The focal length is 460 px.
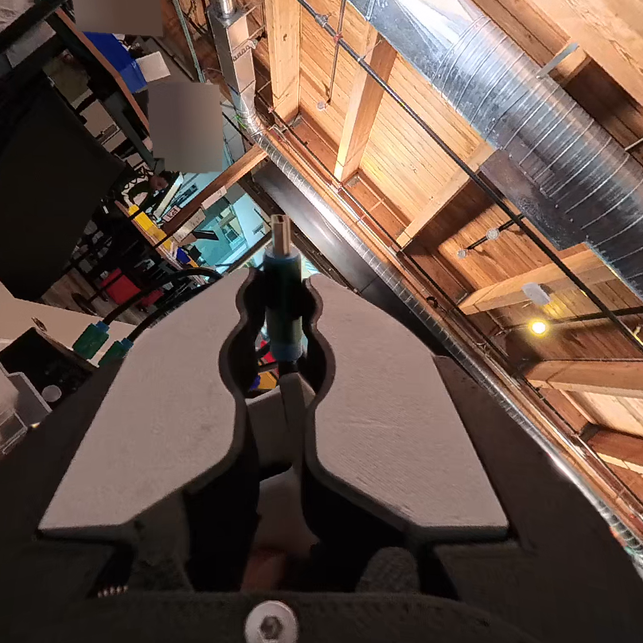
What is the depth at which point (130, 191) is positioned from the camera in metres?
4.12

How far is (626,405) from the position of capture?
532.0cm

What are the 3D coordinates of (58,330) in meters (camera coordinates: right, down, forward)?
(-0.503, 0.017, 0.830)

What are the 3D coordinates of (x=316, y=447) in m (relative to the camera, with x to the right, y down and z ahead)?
(-0.002, 0.020, 0.076)

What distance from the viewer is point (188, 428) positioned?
0.08 meters

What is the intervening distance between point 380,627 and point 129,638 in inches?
1.06

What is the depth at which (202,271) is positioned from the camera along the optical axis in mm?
3881

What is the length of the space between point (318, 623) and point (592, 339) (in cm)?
570.4

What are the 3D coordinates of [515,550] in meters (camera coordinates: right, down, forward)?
(0.025, 0.030, 0.064)

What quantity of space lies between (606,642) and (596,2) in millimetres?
2604

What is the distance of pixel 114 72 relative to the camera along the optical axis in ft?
6.42

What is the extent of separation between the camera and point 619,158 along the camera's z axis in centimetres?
233.3

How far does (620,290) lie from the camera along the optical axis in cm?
414.5

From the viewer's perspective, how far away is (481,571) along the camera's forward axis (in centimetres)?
6.2

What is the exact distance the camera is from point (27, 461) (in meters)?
0.07
